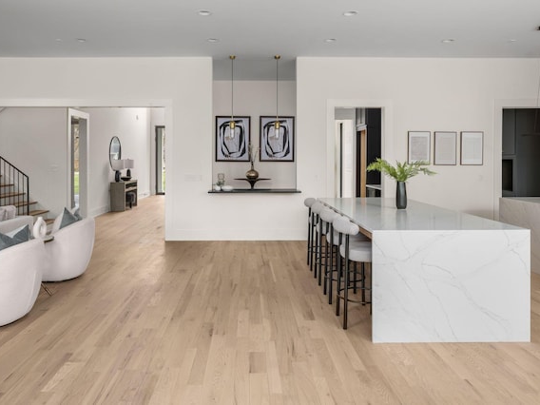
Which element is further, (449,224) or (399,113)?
(399,113)

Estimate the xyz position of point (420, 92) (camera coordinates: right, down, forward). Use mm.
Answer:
(2256, -1645, 7836)

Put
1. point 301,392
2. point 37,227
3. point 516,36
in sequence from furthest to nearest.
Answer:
point 516,36, point 37,227, point 301,392

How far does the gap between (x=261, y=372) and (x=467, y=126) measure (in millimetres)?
6199

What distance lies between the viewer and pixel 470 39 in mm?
6677

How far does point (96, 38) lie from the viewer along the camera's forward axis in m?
6.52

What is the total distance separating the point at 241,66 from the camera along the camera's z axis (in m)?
8.47

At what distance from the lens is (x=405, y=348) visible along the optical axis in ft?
10.8

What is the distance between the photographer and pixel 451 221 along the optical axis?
384 centimetres

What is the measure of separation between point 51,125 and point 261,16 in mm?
5819

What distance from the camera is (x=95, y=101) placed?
7723mm

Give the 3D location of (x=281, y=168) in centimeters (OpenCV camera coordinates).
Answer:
(23, -66, 1019)

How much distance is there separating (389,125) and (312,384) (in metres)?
5.74

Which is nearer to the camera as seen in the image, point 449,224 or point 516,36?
point 449,224

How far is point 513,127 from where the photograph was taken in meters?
8.89

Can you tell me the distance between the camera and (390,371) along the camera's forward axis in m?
2.92

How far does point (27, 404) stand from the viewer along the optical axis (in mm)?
2475

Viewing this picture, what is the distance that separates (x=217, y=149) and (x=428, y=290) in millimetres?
7069

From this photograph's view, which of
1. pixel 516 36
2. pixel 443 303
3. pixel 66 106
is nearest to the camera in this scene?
pixel 443 303

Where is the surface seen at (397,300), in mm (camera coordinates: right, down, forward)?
(835, 643, 3416)

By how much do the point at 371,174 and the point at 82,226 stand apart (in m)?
5.91

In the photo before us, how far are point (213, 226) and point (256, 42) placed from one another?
281 cm
